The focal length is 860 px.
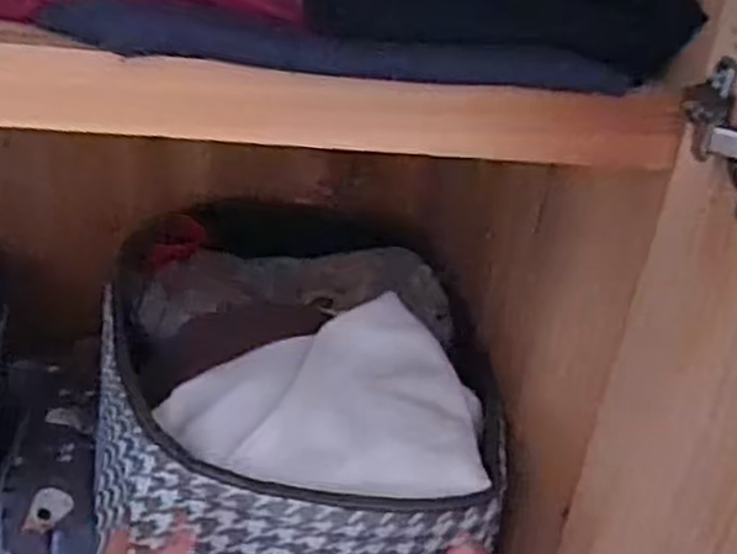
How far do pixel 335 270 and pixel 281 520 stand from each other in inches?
15.30

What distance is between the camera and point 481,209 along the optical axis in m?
0.759

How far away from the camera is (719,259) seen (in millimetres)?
384

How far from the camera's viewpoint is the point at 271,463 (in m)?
0.578

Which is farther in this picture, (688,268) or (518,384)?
(518,384)

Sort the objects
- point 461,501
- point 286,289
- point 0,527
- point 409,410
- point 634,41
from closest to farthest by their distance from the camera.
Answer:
point 634,41
point 461,501
point 409,410
point 0,527
point 286,289

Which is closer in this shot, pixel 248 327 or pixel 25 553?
pixel 25 553

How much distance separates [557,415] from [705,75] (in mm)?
260

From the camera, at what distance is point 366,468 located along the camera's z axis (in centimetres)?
57.8

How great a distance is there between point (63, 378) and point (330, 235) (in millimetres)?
312

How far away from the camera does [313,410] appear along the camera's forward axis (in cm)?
61.3

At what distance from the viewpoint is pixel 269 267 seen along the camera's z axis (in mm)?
902

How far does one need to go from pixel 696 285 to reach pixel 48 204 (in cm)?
74.3

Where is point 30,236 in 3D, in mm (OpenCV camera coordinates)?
(-370, -44, 948)

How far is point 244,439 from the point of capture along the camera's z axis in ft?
1.937

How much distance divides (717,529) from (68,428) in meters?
0.606

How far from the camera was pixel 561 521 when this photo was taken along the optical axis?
573mm

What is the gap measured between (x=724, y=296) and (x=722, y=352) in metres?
0.025

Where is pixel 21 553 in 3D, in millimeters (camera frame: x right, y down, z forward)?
(-272, 217, 679)

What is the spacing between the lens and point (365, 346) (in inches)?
26.13

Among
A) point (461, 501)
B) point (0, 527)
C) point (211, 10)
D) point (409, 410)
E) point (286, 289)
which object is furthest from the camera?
point (286, 289)

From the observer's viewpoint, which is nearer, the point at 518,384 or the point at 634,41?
the point at 634,41

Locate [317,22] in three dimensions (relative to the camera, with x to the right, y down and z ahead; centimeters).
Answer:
(-2.4, -11.9, 40.4)
